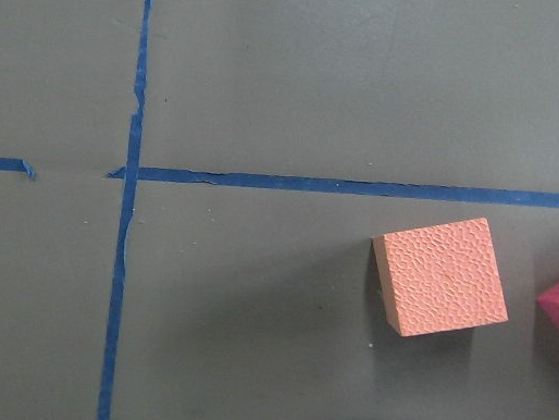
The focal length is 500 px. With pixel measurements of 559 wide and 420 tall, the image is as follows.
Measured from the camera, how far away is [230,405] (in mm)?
358

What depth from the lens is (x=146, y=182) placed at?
0.376 meters

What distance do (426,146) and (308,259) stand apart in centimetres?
11.6

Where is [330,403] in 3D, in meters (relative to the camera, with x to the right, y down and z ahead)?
(0.035, 0.134, 0.352)

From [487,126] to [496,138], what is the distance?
0.40 inches

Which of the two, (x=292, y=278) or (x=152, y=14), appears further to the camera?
(x=152, y=14)

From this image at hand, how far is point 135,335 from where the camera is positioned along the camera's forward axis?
36.9 cm

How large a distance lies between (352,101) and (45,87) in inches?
9.46

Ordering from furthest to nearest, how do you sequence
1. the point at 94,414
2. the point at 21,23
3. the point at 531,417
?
the point at 21,23
the point at 94,414
the point at 531,417

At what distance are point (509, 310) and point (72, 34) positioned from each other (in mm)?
383

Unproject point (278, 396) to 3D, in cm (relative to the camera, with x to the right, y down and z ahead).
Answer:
(-0.1, 13.1, 35.6)

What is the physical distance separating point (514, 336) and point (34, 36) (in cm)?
42.2

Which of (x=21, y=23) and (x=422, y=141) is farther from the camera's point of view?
(x=21, y=23)

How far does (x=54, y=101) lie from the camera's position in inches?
15.27

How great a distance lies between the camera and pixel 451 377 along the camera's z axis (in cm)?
34.6

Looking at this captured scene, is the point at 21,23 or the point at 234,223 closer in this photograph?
the point at 234,223

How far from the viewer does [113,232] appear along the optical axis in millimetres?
376

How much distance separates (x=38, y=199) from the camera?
383mm

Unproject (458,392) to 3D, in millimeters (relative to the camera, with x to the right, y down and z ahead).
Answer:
(120, 123, 345)

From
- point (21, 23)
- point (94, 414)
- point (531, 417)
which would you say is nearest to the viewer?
point (531, 417)

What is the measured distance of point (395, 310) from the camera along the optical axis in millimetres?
303

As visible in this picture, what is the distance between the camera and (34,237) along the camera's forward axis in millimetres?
381

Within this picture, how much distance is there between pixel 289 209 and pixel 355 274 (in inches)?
2.57
